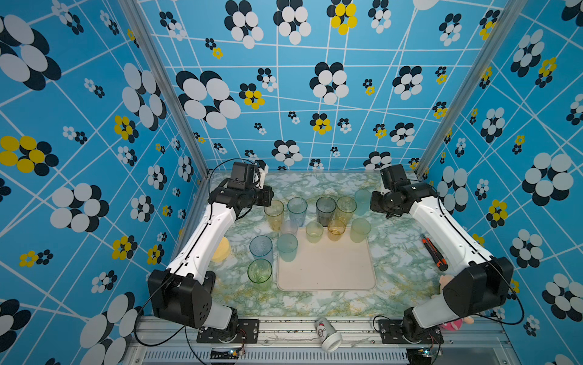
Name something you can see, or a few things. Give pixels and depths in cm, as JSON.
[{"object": "green clear glass", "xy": [262, 282], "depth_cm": 72.5}, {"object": "tall blue glass", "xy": [296, 205], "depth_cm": 97.2}, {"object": "tall olive yellow glass", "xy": [345, 212], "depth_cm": 90.2}, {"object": "tall grey glass", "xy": [326, 205], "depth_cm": 98.3}, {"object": "yellow round sponge", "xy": [221, 251], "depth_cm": 91.4}]
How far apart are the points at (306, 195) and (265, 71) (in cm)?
57.8
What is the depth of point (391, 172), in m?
0.650
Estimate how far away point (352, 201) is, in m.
0.941
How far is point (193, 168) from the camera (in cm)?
116.4
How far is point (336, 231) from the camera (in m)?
0.984
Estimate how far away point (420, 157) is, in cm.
119.1
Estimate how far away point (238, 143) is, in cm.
114.3
